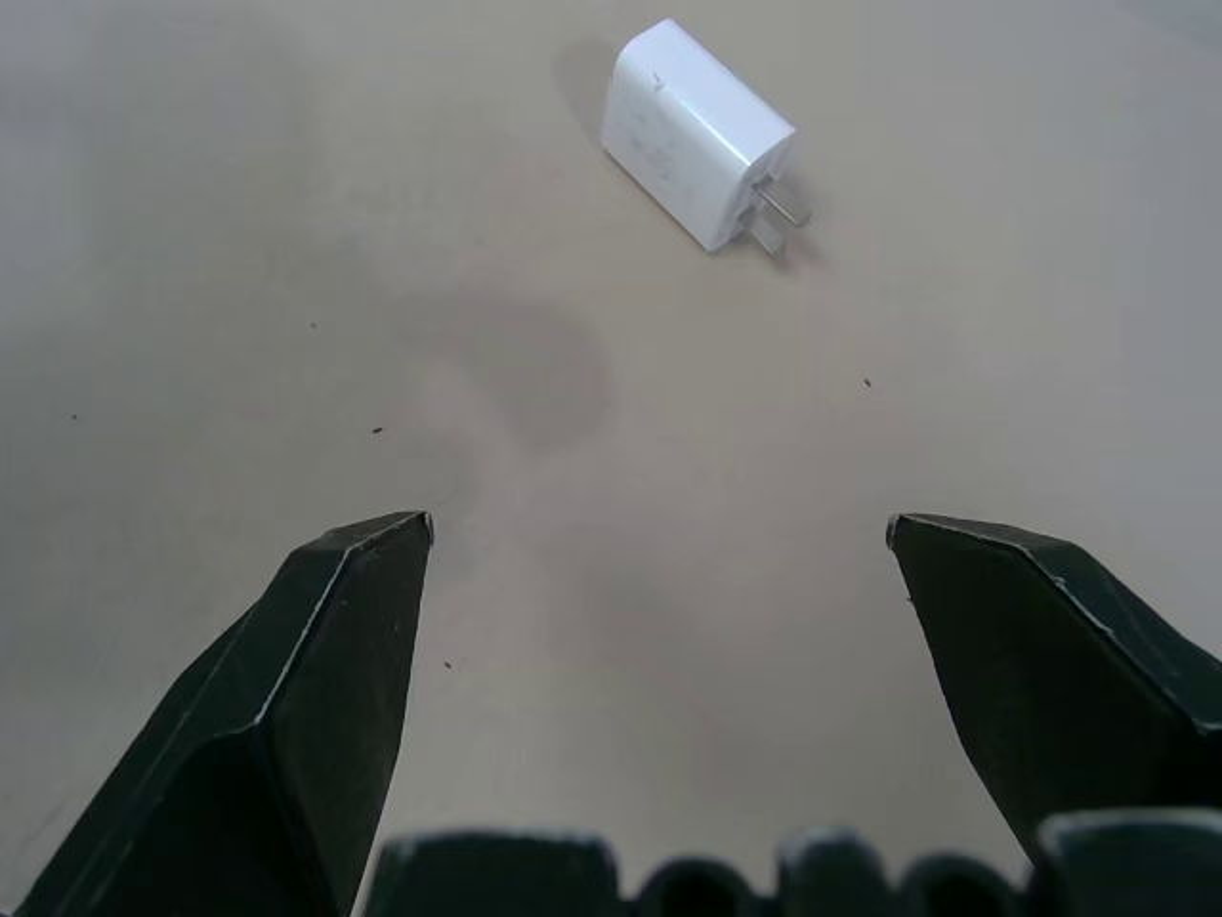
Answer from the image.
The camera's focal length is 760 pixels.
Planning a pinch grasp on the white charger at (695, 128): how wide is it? 3.8 cm
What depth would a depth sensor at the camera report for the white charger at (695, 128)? 19.1 cm
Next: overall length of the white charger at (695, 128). 6.5 cm
